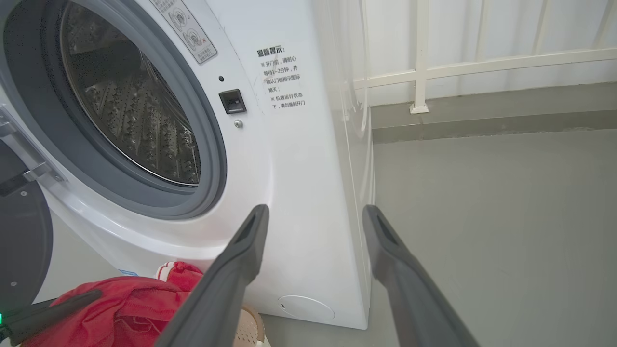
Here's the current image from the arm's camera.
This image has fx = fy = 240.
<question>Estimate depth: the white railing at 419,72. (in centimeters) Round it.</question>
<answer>The depth is 78cm.</answer>
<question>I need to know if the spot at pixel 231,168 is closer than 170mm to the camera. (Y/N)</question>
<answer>N</answer>
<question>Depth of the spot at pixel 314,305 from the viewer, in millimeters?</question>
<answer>Depth: 378mm.</answer>
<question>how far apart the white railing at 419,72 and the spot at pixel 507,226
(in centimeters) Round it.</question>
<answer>The distance is about 54cm.</answer>
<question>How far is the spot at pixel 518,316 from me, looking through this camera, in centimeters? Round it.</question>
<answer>38cm or so.</answer>
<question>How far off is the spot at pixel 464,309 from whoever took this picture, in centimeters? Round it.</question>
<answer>About 41cm.</answer>
